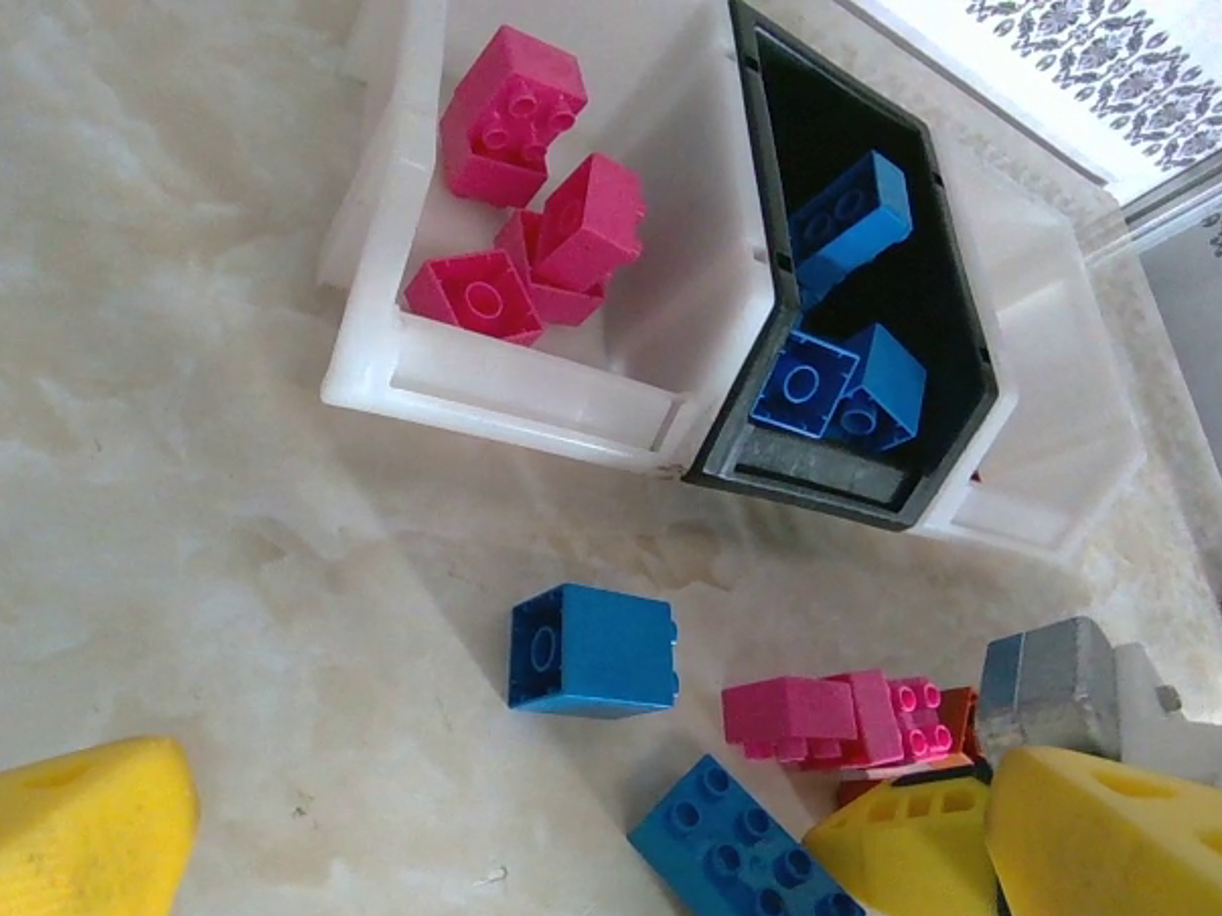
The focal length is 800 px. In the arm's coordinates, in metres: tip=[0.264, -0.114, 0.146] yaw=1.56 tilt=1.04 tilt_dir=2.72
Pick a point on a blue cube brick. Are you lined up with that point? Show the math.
Blue cube brick: at (592, 649)
Going straight down, the gripper lands at: (282, 830)
Error right in the image ≈ 0.068 m
Error up in the image ≈ 0.049 m
Image right, in the arm's axes = (cos(yaw), sin(yaw)) = (cos(1.56), sin(1.56)) = (0.011, 1.000)
Image up, in the arm's axes = (-sin(yaw), cos(yaw)) = (-1.000, 0.011)
Move = error right × image right + error up × image up = 0.068 × (0.011, 1.000) + 0.049 × (-1.000, 0.011) = (-0.048, 0.069) m
New position = tip + move = (0.264, -0.114) + (-0.048, 0.069) = (0.216, -0.045) m
Distance to move = √((-0.048)² + 0.069²) = 0.084 m
Lined up (within 0.02 m)? 0.084 ≥ 0.02, so no
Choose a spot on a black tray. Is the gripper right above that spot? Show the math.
Black tray: at (947, 274)
Going straight down, the gripper lands at: (282, 830)
Error right in the image ≈ 0.209 m
Error up in the image ≈ 0.214 m
Image right, in the arm's axes = (cos(yaw), sin(yaw)) = (cos(1.56), sin(1.56)) = (0.011, 1.000)
Image up, in the arm's axes = (-sin(yaw), cos(yaw)) = (-1.000, 0.011)
Move = error right × image right + error up × image up = 0.209 × (0.011, 1.000) + 0.214 × (-1.000, 0.011) = (-0.212, 0.211) m
New position = tip + move = (0.264, -0.114) + (-0.212, 0.211) = (0.052, 0.097) m
Distance to move = √((-0.212)² + 0.211²) = 0.299 m
Lined up (within 0.02 m)? 0.299 ≥ 0.02, so no
